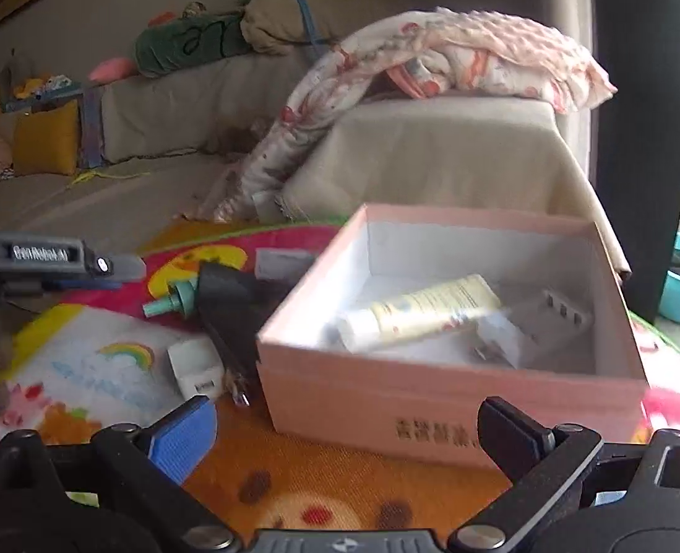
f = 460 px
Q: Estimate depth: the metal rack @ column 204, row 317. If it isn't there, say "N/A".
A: N/A
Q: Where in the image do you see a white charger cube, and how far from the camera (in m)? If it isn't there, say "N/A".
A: column 195, row 371, 0.293 meters
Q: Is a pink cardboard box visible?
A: Yes
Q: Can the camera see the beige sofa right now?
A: Yes
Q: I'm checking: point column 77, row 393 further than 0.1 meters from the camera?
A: Yes
